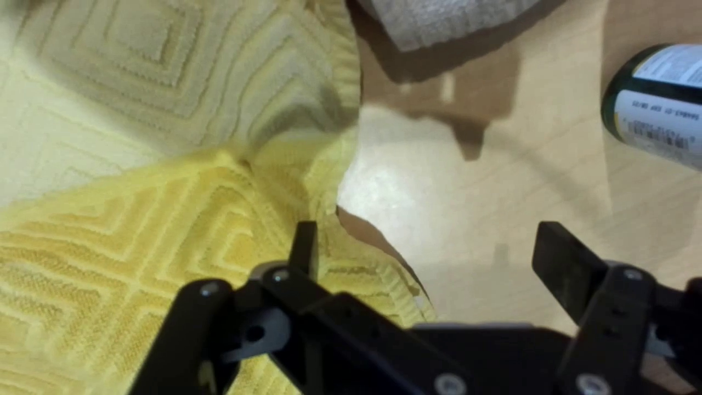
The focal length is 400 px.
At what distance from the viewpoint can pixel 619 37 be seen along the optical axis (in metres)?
0.189

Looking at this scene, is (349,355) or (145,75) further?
(145,75)

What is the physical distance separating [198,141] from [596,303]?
0.509 feet

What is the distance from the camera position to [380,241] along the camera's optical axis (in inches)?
8.56

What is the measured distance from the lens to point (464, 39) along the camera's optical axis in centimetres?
18.2

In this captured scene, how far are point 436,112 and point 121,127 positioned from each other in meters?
0.139

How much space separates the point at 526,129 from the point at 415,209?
0.224 feet

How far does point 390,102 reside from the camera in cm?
18.9

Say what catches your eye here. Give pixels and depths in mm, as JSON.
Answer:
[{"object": "beige cloth", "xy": [447, 16], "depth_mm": 150}, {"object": "green bottle", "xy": [663, 107], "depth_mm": 166}]

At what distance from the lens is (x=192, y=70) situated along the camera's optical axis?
0.163m

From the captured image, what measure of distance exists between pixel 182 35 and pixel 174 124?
36 millimetres

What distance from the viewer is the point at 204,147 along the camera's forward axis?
175 millimetres

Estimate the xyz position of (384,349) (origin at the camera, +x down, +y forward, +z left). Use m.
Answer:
(0.030, 0.080, -0.006)

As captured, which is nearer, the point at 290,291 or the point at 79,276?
the point at 290,291

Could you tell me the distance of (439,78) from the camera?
0.187 meters

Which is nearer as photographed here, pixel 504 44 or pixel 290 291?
pixel 290 291

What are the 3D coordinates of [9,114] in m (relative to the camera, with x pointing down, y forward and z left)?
(-0.034, 0.162, 0.138)

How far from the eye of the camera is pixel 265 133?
173mm
